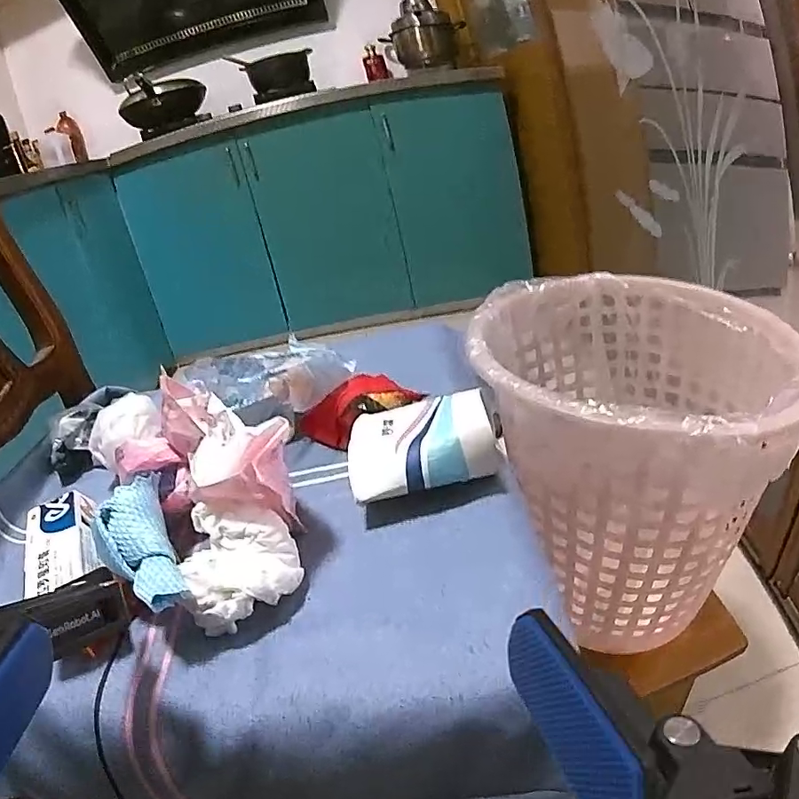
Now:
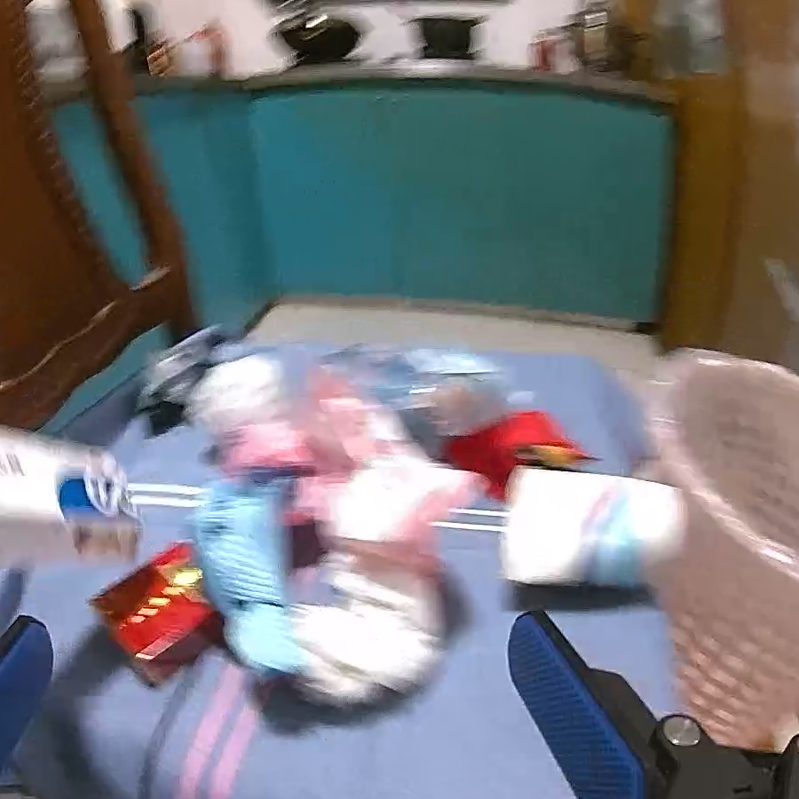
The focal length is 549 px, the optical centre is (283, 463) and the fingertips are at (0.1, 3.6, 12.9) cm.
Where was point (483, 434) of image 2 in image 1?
[326, 401]
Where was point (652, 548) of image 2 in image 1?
[474, 441]
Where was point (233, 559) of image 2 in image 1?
[122, 531]
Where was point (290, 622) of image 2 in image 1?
[174, 565]
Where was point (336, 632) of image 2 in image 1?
[212, 565]
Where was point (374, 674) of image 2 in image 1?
[246, 591]
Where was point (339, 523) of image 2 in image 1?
[192, 481]
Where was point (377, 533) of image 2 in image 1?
[218, 479]
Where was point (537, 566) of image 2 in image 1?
[376, 485]
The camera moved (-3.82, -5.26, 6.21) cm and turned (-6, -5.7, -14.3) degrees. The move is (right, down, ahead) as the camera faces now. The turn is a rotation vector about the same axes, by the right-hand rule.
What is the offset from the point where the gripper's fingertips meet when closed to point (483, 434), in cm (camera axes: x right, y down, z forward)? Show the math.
In image 1: (326, 401)
Lens distortion: too large to triangulate
Depth ~ 32.4 cm
Right of the camera ~ 12.4 cm
Down from the camera ~ -1.8 cm
From the fingertips = (right, down, depth) - fingertips = (12.4, -1.8, 32.4) - (0.1, 3.6, 12.9) = (12.3, -5.4, 19.5) cm
Between the fingers? no
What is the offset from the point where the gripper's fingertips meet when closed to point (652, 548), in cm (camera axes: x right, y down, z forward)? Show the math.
In image 1: (474, 441)
Lens distortion: too large to triangulate
Depth ~ 21.5 cm
Right of the camera ~ 17.5 cm
Down from the camera ~ 4.0 cm
From the fingertips = (right, down, depth) - fingertips = (17.5, 4.0, 21.5) - (0.1, 3.6, 12.9) = (17.4, 0.4, 8.6) cm
Between the fingers? no
